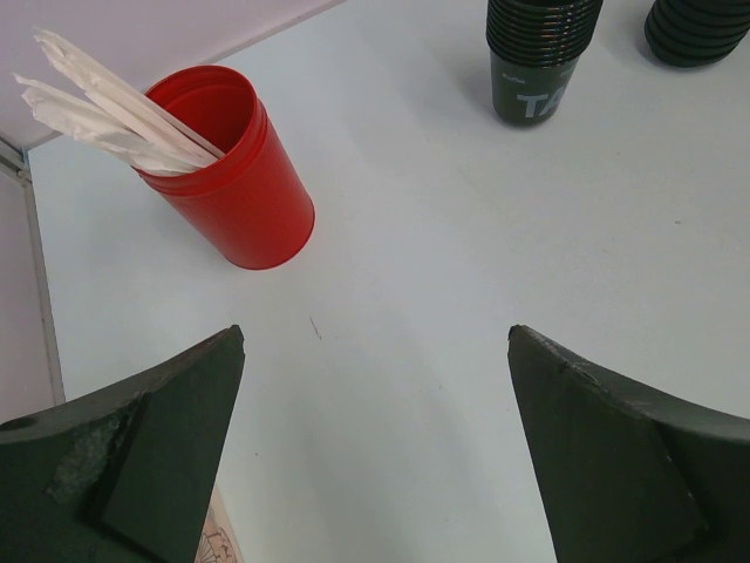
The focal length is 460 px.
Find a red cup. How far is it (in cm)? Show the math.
Pixel: (249, 202)
Edges: (168, 76), (265, 268)
Apparent size = √((265 - 168)² + (268 - 76)²) = 215 px
Actual size ≈ 17.8 cm
Depth = focal length · actual size / apparent size = 460 · 17.8 / 215 = 38.1 cm
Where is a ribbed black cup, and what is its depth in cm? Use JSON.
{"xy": [688, 32], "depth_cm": 42.7}
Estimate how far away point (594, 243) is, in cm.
40.8
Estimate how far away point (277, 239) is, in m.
0.413
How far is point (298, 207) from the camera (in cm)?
41.7
